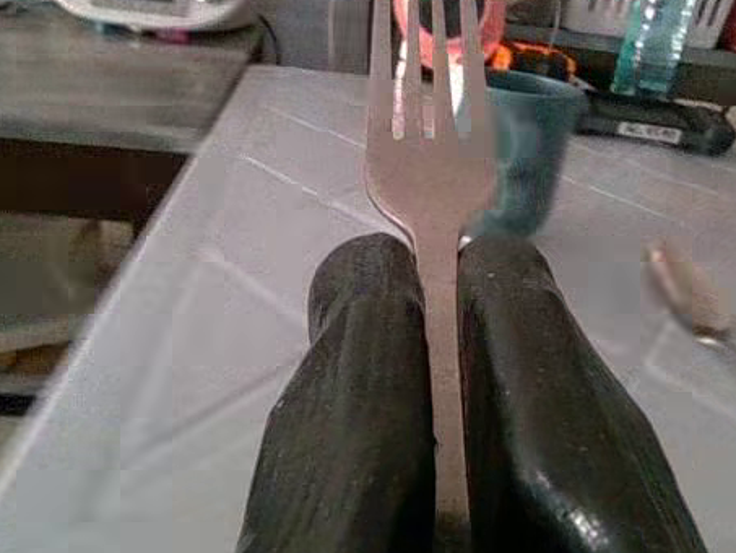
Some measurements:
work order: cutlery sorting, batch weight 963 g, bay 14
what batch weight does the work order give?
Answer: the batch weight is 963 g.
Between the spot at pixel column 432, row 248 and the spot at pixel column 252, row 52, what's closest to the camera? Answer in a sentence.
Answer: Comparing how far the spot at pixel column 432, row 248 and the spot at pixel column 252, row 52 are from the camera, the nearer is the spot at pixel column 432, row 248.
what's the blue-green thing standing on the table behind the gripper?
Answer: a cup
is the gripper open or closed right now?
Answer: it's closed, with its two dark fingers pinched around a utensil's handle.
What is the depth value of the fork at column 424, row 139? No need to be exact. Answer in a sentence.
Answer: The fork at column 424, row 139 sits 13 cm from the camera.
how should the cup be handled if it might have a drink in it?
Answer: keep it upright and move it slowly
